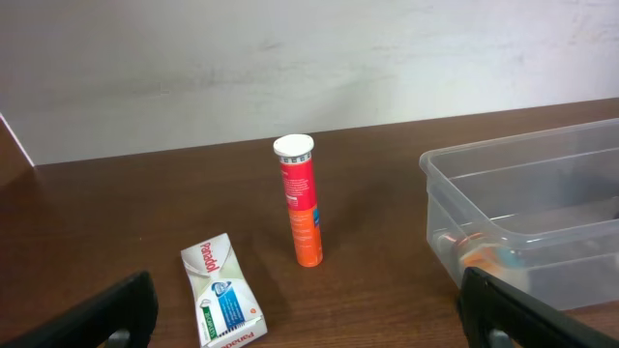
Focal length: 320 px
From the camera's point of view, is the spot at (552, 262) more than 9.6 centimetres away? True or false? true
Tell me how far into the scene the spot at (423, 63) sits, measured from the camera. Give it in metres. about 0.578 metres
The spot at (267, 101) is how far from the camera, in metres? about 0.605 metres
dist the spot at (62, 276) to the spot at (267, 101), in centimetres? about 41.2 centimetres
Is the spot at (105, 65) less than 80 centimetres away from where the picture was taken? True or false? true
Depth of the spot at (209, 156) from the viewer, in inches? about 23.5 inches
